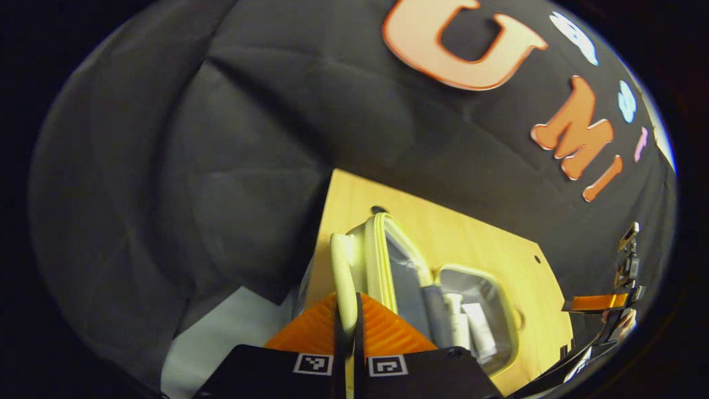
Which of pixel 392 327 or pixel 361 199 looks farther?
pixel 361 199

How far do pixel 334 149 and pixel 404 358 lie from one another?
1.872 ft

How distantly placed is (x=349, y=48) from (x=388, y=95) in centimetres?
15.3

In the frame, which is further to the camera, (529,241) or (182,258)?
(529,241)

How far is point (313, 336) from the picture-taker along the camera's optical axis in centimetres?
7.9

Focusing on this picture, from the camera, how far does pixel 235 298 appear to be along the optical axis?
2.685ft

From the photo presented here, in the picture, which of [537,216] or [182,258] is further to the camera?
[537,216]

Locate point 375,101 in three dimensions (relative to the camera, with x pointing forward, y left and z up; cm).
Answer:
(45.3, -4.9, 25.7)

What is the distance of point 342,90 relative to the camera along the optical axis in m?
0.432

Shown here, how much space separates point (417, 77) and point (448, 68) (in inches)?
2.98

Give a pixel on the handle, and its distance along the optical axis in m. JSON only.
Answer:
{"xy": [343, 277], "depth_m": 0.128}

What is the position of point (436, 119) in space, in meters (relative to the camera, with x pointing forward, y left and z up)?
(0.474, -0.201, 0.223)

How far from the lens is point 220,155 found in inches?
18.23

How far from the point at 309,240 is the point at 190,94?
0.663 metres

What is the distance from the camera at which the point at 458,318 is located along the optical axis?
1.129 ft

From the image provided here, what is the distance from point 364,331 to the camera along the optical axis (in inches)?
3.40

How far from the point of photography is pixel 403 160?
1.947ft

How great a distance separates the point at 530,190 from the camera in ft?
1.939
